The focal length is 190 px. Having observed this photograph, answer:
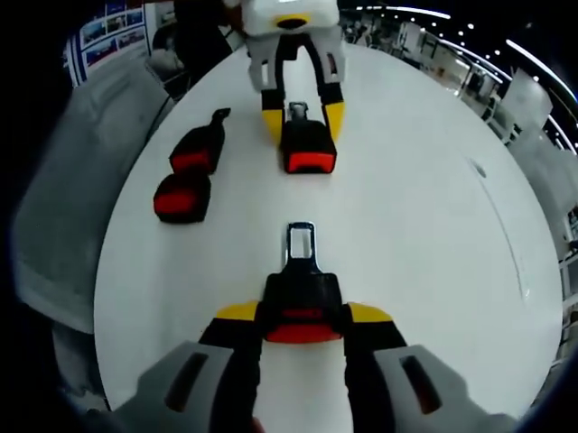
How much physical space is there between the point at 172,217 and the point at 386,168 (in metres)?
0.23

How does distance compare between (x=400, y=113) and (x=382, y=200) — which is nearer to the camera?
(x=382, y=200)

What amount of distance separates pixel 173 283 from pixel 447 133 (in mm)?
531

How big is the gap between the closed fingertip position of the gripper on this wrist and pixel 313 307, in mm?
27

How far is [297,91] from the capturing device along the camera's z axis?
30.4 centimetres

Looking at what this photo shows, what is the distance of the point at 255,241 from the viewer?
154 mm

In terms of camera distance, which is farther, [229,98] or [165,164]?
[229,98]

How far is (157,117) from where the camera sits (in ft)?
0.80

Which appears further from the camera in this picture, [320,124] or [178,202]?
[320,124]

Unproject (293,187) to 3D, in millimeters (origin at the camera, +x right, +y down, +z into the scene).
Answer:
(-1, -33, 183)

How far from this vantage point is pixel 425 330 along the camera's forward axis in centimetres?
11.6

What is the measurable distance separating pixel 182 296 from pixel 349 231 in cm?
15.1

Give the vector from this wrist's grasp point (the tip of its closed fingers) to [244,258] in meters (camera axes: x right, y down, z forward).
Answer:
(-0.044, -0.032, 0.021)

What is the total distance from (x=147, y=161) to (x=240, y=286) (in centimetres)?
22.3

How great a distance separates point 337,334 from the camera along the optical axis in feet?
0.33

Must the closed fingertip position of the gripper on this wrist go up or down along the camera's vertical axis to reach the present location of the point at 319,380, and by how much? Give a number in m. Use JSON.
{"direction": "down", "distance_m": 0.052}

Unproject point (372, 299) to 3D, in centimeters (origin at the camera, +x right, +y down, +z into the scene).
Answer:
(6.1, 6.2, 13.3)

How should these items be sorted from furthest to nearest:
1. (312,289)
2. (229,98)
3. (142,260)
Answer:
(229,98) → (142,260) → (312,289)

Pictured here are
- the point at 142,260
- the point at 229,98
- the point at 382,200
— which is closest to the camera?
the point at 142,260

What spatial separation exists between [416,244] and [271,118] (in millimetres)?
191

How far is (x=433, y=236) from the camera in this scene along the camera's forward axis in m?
0.16

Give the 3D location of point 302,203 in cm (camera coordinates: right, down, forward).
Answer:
(0.7, -1.6, 17.4)

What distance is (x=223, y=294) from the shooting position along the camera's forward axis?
13.1cm

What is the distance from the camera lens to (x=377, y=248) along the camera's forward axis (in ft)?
0.51

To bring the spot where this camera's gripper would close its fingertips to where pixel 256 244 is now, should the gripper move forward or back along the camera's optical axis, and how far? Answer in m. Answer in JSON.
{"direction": "forward", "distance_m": 0.027}

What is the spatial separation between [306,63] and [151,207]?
57.8cm

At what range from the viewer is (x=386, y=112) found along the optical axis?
29.0 cm
